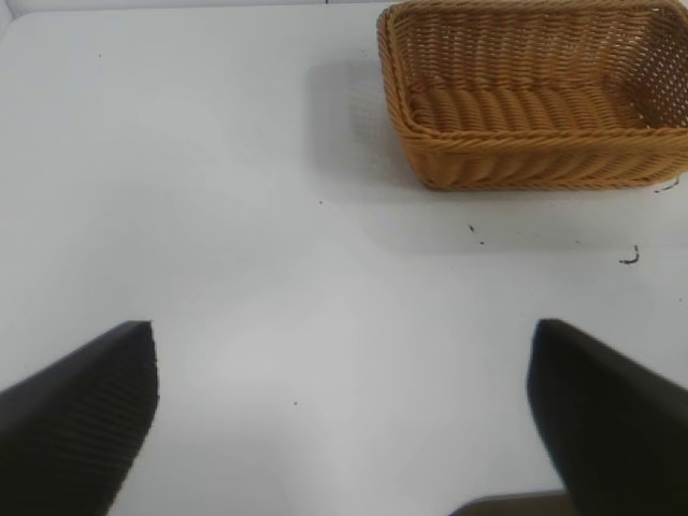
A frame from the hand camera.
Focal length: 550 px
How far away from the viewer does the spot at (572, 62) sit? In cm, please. Roughly 55.8 cm from the viewpoint.
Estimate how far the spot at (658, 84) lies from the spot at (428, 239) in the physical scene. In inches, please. Around 10.9 in.
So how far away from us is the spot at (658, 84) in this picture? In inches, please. The depth is 20.8 in.
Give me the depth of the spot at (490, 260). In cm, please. 44.7 cm or so.
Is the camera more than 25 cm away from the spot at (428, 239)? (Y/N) Y
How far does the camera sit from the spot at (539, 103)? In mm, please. Close to 547 mm.
